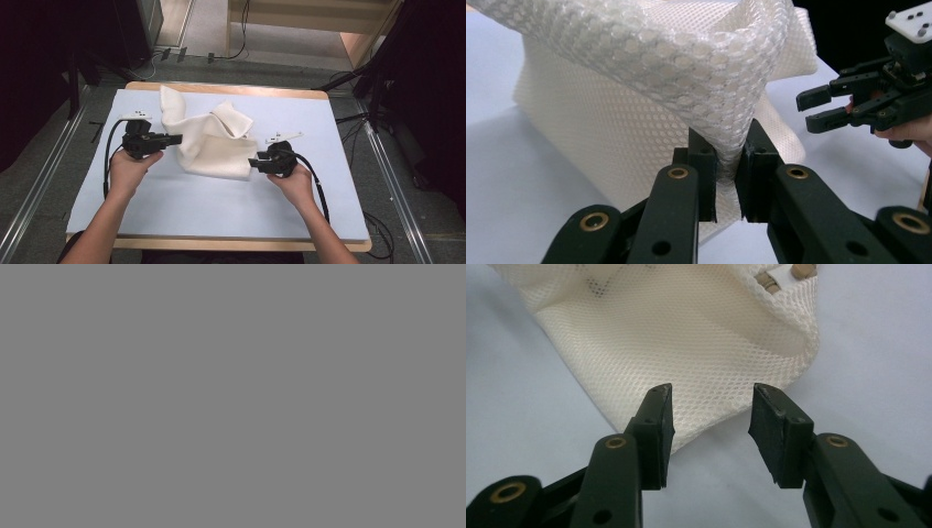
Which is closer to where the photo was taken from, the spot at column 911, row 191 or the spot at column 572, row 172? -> The spot at column 572, row 172
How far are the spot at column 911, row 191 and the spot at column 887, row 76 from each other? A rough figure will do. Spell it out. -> Two hundred twenty-seven millimetres
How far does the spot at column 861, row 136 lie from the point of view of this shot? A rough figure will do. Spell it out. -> Four hundred eight millimetres
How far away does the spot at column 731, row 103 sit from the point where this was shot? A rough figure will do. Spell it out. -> Seventy-one millimetres
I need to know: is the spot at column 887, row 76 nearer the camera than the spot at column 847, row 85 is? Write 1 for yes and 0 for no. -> 1
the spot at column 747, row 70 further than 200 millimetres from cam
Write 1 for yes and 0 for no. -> 0
